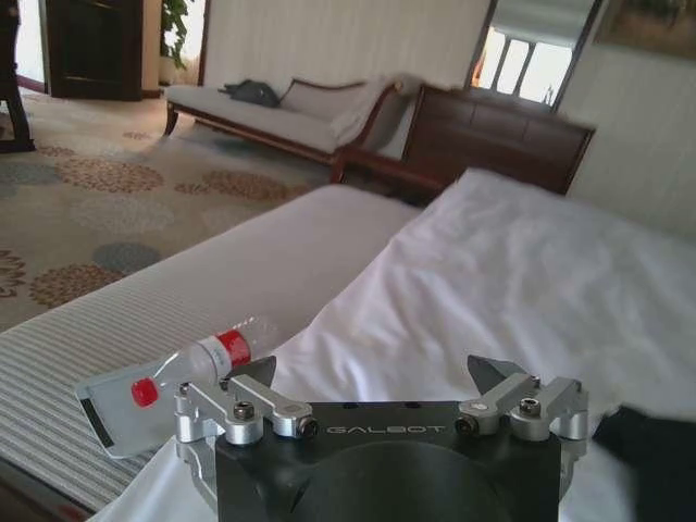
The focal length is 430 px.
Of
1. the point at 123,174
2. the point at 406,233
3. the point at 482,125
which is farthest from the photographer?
the point at 482,125

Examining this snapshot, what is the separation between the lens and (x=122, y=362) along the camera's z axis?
23.12 inches

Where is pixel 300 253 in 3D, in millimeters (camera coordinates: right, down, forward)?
(-118, -32, 1031)

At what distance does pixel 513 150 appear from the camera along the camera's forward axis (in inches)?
112.26

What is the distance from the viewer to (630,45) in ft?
9.23

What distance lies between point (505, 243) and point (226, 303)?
581 millimetres

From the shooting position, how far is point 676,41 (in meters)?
2.73

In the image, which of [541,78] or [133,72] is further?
[133,72]

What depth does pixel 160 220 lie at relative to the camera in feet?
6.69

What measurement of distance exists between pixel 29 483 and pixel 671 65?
3.70 m

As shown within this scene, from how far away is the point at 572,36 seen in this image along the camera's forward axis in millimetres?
2892

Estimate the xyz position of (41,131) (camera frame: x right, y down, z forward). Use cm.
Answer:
(-197.9, -87.4, 273.1)

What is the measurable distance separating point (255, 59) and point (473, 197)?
313.3cm

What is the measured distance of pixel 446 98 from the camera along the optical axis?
9.487 ft

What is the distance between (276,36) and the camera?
3545 millimetres

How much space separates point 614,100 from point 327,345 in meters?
3.34

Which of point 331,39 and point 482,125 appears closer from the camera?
point 482,125

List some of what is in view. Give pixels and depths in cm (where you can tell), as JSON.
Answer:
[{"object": "red-capped plastic bottle", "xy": [186, 375]}, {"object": "black shirt", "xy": [653, 446], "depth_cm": 38.9}]
